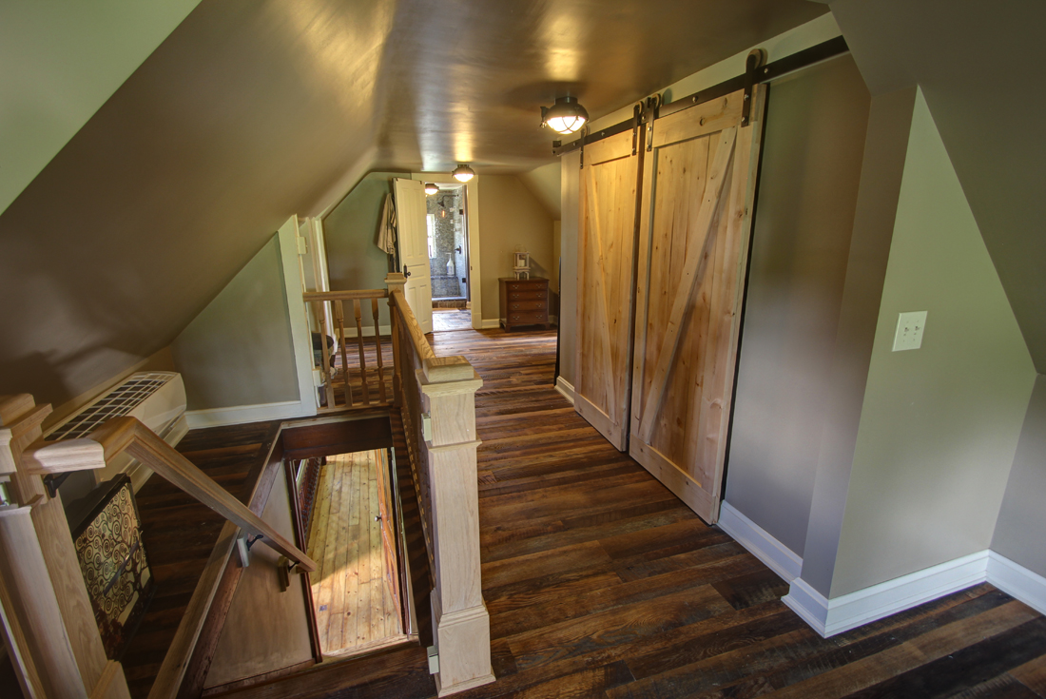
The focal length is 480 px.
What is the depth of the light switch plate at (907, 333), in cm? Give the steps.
Edge pixels: (913, 311), (905, 350)
Actual span ≈ 12.3 cm
Span in pixels = √((913 - 905)² + (350 - 311)²) = 40 px
Depth = focal length × actual span / span in pixels = 480 × 12.3 / 40 = 147.6 cm
